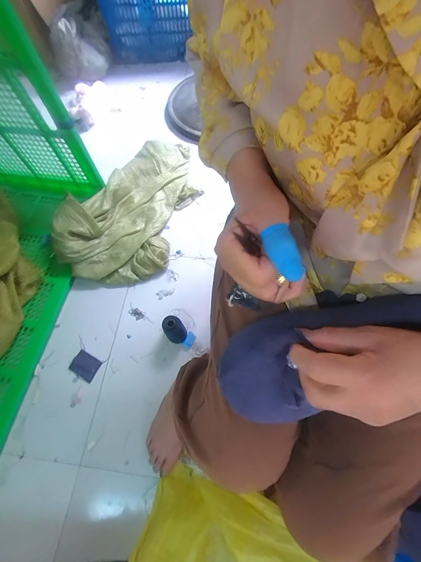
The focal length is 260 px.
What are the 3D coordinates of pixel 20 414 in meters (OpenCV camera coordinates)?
(-0.502, 0.353, 0.690)

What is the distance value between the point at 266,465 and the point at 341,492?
2.76 inches

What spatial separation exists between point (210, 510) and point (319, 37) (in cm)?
72.3

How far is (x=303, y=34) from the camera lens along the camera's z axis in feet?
0.532

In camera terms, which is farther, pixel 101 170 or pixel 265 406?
pixel 101 170

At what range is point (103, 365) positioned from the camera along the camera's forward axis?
0.737 metres

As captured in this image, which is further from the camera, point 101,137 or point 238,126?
point 101,137

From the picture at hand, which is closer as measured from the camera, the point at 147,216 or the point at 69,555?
the point at 69,555

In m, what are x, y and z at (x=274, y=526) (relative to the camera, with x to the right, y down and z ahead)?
(0.115, 0.440, 0.468)

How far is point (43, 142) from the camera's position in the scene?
792 millimetres

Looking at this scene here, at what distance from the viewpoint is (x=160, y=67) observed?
1295 mm

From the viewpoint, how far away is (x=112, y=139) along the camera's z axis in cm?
126.1

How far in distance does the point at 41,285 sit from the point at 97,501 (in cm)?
60.0

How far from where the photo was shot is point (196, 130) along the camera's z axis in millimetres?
1079

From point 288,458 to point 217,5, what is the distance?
397mm

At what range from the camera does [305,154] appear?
7.04 inches

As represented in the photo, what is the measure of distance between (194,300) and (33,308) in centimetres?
49.1

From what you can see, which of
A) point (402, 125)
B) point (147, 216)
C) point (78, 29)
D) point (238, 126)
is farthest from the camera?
point (78, 29)

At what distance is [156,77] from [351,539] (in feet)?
5.521

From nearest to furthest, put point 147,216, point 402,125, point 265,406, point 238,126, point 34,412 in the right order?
1. point 402,125
2. point 265,406
3. point 238,126
4. point 34,412
5. point 147,216

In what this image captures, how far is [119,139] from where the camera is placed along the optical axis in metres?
1.286

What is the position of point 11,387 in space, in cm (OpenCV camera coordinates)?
(-54.4, 29.0, 71.2)

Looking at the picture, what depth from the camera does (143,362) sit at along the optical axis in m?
0.745
